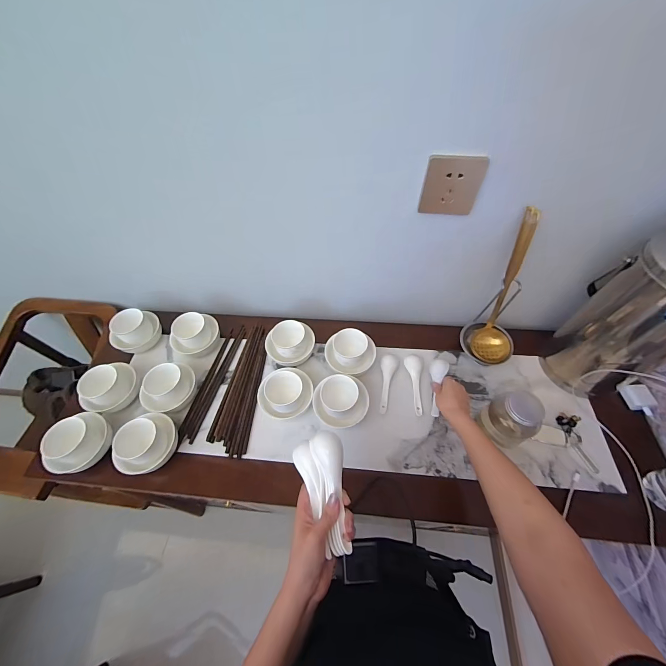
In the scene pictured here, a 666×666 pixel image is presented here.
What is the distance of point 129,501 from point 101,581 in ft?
4.42

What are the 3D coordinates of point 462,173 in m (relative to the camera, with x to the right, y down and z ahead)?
(0.196, -0.242, 0.450)

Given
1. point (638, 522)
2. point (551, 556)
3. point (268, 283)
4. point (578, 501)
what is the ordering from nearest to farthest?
point (551, 556), point (638, 522), point (578, 501), point (268, 283)

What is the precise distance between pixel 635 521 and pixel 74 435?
96.7 centimetres

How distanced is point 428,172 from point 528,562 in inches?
20.18

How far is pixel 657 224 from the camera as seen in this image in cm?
49.6

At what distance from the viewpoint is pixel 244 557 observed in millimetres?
1847

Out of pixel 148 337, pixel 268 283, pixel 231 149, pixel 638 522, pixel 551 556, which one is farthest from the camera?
pixel 268 283

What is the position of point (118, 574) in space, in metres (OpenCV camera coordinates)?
(-1.250, 1.404, 1.721)

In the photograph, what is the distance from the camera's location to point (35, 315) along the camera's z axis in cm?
85.8

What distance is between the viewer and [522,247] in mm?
513

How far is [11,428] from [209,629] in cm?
159.5

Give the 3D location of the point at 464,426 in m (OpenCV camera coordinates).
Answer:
(0.213, 0.151, 0.481)

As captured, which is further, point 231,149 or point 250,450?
point 231,149

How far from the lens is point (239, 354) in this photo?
70.1 cm

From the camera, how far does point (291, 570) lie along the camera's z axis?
34.5 cm

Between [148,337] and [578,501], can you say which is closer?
[578,501]

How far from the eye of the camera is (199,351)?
0.67m

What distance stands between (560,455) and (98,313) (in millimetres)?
1136

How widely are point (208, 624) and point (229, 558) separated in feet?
0.97

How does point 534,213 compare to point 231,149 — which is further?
point 231,149

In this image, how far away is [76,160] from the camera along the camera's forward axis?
1585mm

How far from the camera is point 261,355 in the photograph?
695 mm
